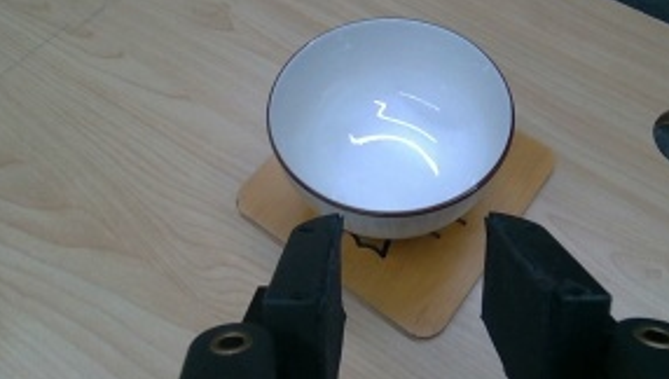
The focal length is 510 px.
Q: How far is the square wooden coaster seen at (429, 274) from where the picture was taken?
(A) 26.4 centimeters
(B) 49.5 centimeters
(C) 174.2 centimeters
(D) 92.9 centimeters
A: (A) 26.4 centimeters
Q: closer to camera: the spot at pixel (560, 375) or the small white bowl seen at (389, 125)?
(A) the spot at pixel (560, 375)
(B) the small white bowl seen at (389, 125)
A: (A) the spot at pixel (560, 375)
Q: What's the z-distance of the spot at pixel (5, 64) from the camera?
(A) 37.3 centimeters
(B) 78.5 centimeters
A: (A) 37.3 centimeters
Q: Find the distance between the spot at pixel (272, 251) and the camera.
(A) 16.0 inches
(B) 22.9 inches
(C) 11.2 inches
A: (C) 11.2 inches
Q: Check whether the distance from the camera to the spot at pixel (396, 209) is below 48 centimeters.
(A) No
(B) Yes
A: (B) Yes
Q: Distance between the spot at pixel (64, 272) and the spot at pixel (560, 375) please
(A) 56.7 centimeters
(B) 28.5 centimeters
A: (B) 28.5 centimeters
